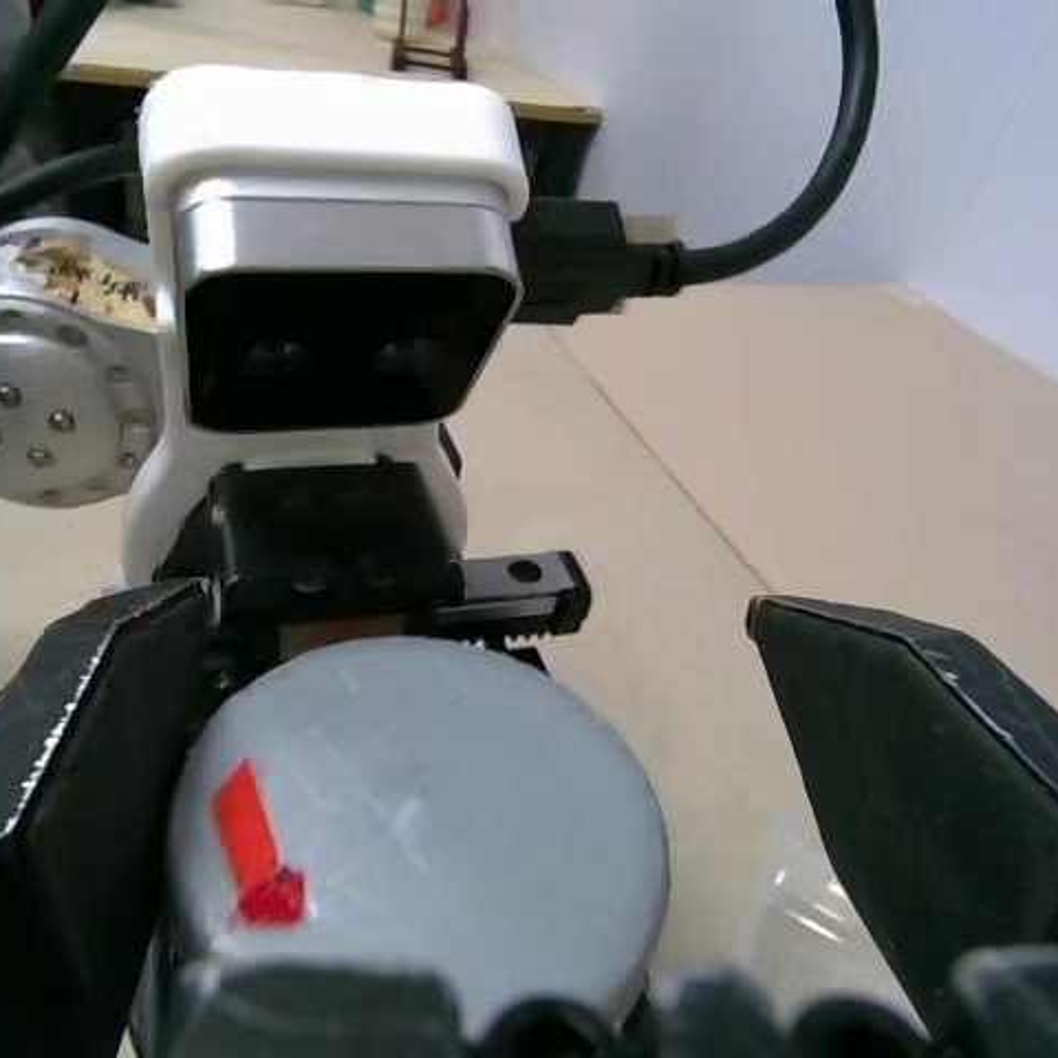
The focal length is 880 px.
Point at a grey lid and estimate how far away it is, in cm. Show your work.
Location: (468, 825)
Opposite edges: (191, 759), (667, 897)
Size in the image = √((667 - 191)² + (897 - 759)²) = 496 px
Real size ≈ 4.6 cm
Distance = focal length · real size / size in the image = 880 · 4.6 / 496 = 8.2 cm
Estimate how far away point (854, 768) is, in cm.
8.1
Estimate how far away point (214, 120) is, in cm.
9.9
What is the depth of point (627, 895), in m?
0.077
